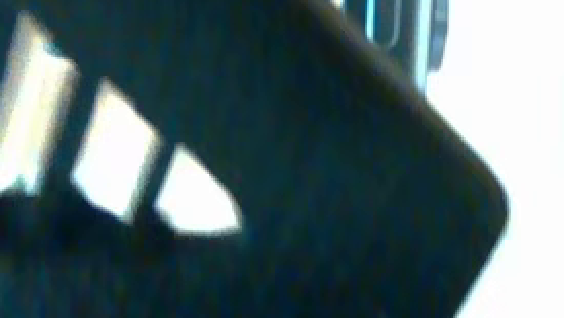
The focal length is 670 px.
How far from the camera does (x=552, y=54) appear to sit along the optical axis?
144 mm

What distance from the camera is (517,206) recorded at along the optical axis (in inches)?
6.03

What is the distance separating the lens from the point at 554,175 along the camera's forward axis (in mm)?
144

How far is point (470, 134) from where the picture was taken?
0.167 metres

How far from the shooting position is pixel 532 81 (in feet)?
0.488

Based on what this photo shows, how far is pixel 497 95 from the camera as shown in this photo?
159 millimetres

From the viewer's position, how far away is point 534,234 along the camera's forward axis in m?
0.149
